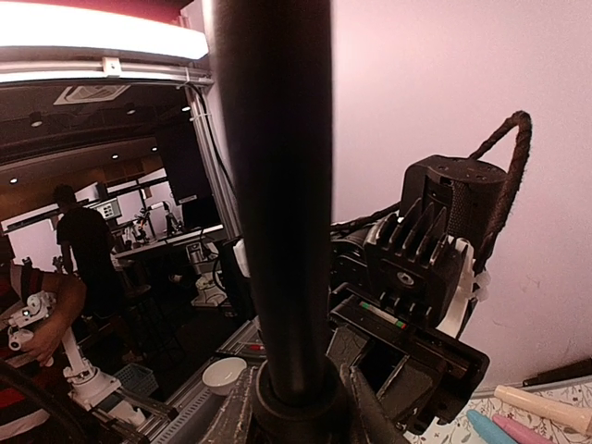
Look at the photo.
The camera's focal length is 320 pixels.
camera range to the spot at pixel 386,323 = 0.160 m
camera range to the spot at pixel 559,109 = 0.361 m
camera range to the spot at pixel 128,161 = 3.538 m
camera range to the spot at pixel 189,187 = 0.747 m
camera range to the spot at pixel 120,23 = 0.329 m
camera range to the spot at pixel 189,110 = 0.628 m
